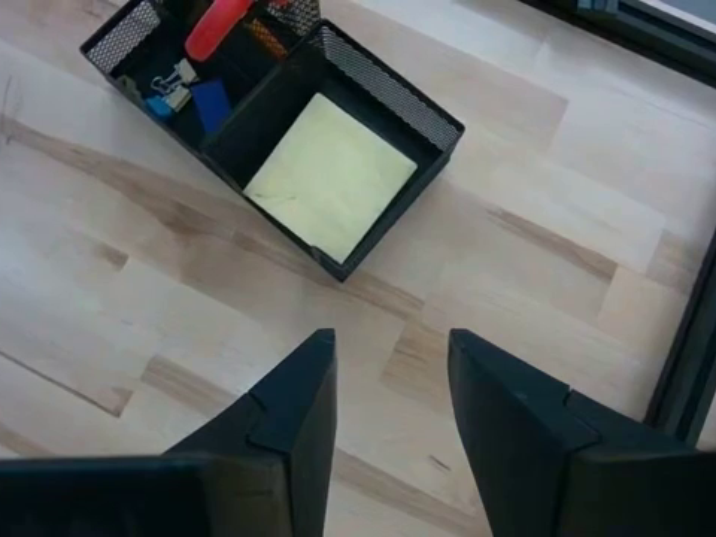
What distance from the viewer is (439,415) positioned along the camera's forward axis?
29.0cm

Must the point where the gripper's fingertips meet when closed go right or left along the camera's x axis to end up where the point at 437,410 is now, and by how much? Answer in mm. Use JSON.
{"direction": "right", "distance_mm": 37}

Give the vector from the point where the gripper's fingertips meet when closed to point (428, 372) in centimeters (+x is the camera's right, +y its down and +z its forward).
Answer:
(3.2, 4.5, 18.4)

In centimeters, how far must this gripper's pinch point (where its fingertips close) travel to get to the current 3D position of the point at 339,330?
19.0

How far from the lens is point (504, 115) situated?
31.9 cm

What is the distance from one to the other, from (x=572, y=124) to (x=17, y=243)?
1.197 feet

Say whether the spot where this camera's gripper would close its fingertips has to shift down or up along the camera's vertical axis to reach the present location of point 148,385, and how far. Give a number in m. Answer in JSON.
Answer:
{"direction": "down", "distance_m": 0.052}

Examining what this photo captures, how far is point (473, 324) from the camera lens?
11.74 inches

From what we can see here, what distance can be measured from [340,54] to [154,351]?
0.211m

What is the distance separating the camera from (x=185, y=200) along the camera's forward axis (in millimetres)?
309

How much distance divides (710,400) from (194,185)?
0.332 m

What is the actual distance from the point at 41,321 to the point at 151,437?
10.0 cm

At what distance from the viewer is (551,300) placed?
0.986ft

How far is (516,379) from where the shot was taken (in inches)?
3.13

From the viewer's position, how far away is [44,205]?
30.8 cm

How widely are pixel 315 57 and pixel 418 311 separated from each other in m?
0.167

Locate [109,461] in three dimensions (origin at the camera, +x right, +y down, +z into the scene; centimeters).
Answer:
(-1.8, 1.4, 3.5)

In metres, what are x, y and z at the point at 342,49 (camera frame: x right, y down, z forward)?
(-0.009, -0.128, 0.284)

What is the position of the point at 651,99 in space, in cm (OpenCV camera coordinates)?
(19.5, -11.3, 32.0)

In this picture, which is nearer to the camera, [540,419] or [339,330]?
[540,419]

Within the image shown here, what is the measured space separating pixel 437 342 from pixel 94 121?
264 mm

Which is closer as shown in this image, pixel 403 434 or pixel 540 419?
pixel 540 419

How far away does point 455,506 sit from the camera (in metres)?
0.282

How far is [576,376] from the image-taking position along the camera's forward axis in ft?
0.963

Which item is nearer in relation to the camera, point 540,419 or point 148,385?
point 540,419
